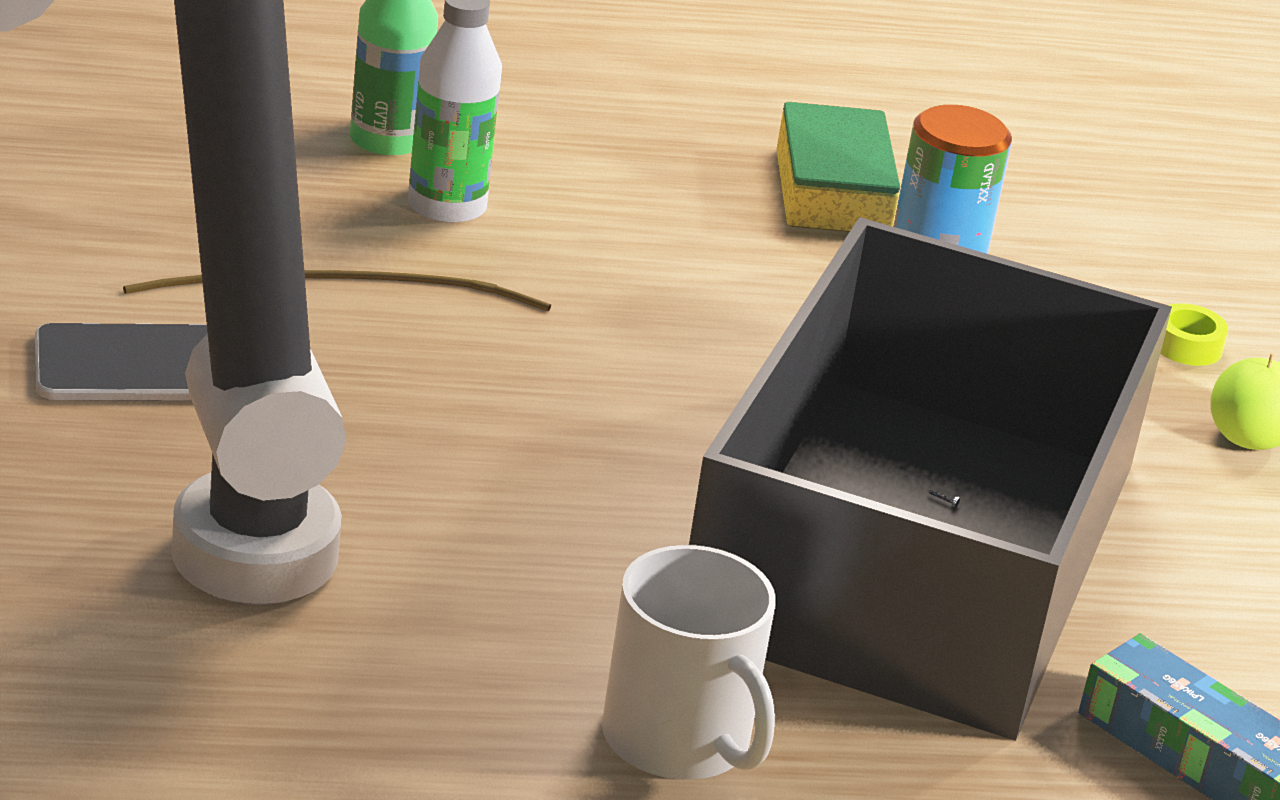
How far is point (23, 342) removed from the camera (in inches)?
73.56

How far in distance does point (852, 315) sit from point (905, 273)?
0.049 m

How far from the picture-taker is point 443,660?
65.27 inches

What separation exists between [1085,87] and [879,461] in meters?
0.586

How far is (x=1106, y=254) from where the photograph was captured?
2128mm

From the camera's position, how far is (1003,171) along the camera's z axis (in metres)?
2.001

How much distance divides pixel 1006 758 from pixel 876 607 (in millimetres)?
108

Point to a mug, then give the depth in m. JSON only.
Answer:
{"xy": [689, 678], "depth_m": 1.561}

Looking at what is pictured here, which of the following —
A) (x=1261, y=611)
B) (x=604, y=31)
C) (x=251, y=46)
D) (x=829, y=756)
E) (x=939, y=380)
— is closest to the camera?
(x=251, y=46)

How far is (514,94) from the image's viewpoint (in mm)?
2220

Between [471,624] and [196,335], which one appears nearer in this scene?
[471,624]

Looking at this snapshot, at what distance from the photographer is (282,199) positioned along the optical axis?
1.560 m

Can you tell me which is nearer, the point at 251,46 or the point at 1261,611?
the point at 251,46

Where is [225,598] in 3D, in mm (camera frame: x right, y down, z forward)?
(-229, 110, 1673)

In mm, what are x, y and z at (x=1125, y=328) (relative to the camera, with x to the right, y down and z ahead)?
(296, -44, 1848)

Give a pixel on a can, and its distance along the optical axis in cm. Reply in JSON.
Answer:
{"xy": [954, 175], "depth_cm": 198.2}

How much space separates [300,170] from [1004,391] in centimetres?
52.2

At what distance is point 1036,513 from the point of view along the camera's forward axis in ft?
6.044

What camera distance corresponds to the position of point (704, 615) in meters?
1.634
